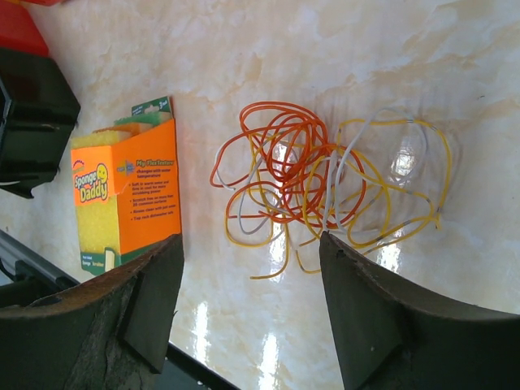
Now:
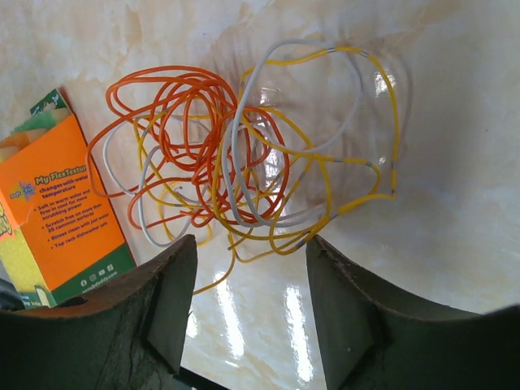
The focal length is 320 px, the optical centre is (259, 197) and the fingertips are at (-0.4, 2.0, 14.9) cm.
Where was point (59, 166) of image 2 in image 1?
[154, 156]
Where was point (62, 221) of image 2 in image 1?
[144, 200]
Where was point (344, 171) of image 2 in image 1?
[398, 208]
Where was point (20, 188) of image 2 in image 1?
[125, 165]
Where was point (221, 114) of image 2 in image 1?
[313, 145]
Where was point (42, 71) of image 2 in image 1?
[157, 81]
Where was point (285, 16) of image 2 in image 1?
[381, 90]
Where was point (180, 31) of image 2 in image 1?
[294, 80]
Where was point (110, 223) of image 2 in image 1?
[175, 213]
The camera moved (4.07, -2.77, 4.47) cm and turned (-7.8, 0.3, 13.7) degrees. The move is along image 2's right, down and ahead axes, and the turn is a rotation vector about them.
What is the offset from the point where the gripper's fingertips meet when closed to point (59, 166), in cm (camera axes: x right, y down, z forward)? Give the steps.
Match in image 1: (154, 156)
Lens distortion: small
With the camera's turn undone = (154, 156) rotated by (7.8, -0.3, -13.7) degrees = (138, 138)
Parallax in x = 138 - 59 = 79 px
Pixels from centre = 138 - 259 = -121 px
Depth = (focal length × move right - pixels from centre × move ahead) / parallax = (320 × 4.07 - (-121) × 4.47) / 79 = (1302.4 - (-540.87)) / 79 = 1843.27 / 79 = 23.3 cm
Right of the camera ≈ -14.8 cm
Down from the camera ≈ -2.3 cm
From the fingertips = (right, down, depth) - fingertips = (-14.8, -2.3, 23.3) - (-0.4, 2.0, 14.9) = (-14.4, -4.3, 8.4) cm
Between the fingers? no
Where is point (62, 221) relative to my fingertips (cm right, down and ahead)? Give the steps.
Match in image 1: (144, 200)
Lens distortion: small
With the camera's turn undone = (144, 200) rotated by (7.8, -0.3, -13.7) degrees = (141, 184)
Parallax in x = 141 - 62 = 79 px
Pixels from centre = 141 - 259 = -118 px
Depth = (focal length × move right - pixels from centre × move ahead) / parallax = (320 × 4.07 - (-118) × 4.47) / 79 = (1302.4 - (-527.46)) / 79 = 1829.86 / 79 = 23.2 cm
Right of the camera ≈ -14.5 cm
Down from the camera ≈ 1.7 cm
From the fingertips = (right, down, depth) - fingertips = (-14.5, 1.7, 23.2) - (-0.4, 2.0, 14.9) = (-14.1, -0.3, 8.3) cm
Between the fingers? no
